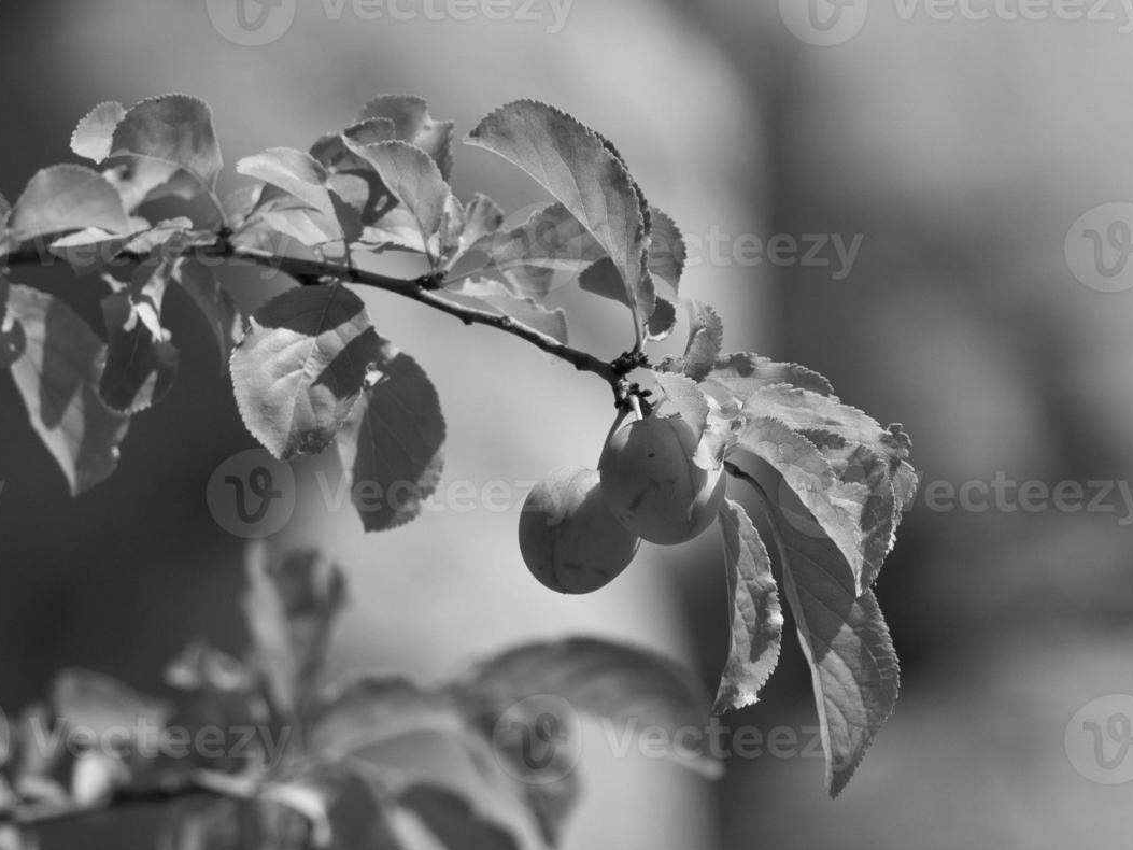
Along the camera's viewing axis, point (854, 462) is 0.414 m out.
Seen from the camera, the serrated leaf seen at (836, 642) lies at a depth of 0.419 m.
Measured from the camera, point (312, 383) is 0.437 m away.
